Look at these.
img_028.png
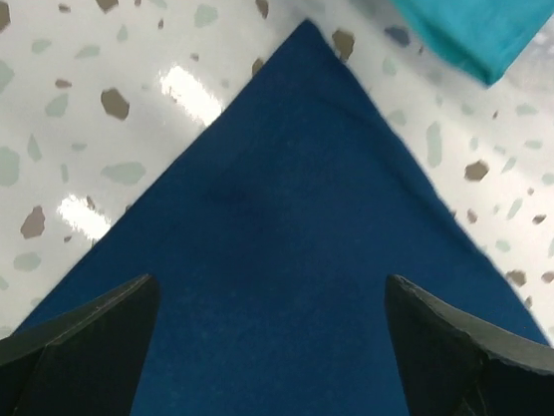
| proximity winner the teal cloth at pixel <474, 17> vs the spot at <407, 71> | the teal cloth at pixel <474, 17> |
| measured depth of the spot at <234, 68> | 24.3 cm |
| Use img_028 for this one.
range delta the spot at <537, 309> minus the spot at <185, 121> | 5.1 cm |
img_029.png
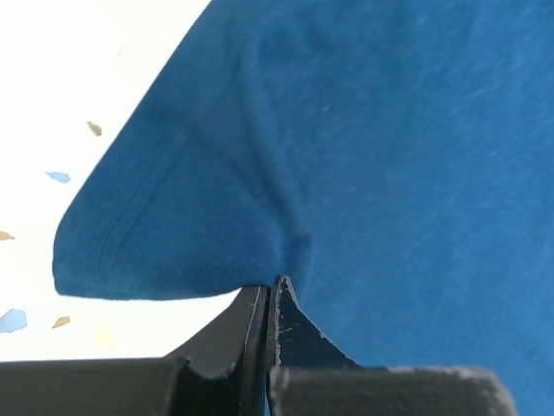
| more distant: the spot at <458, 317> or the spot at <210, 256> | the spot at <458, 317> |
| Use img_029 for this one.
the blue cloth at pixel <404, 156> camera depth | 19.6 cm |
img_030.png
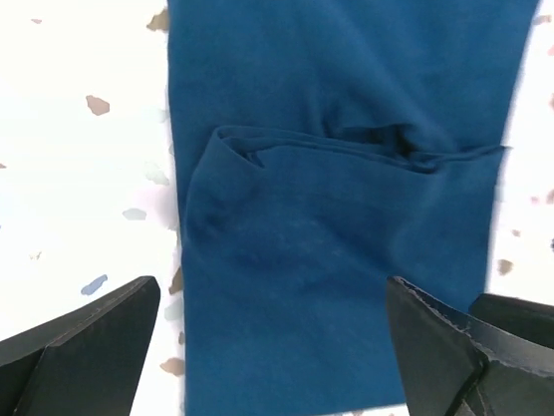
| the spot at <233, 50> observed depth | 19.3 cm |
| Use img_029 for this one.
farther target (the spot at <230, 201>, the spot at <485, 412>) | the spot at <230, 201> |
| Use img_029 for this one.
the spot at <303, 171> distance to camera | 19.0 cm |
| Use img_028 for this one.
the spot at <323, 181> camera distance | 25.9 cm |
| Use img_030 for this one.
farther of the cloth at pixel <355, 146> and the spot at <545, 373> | the cloth at pixel <355, 146> |
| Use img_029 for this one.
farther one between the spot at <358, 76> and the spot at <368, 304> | the spot at <368, 304> |
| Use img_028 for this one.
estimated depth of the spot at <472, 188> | 27.5 cm |
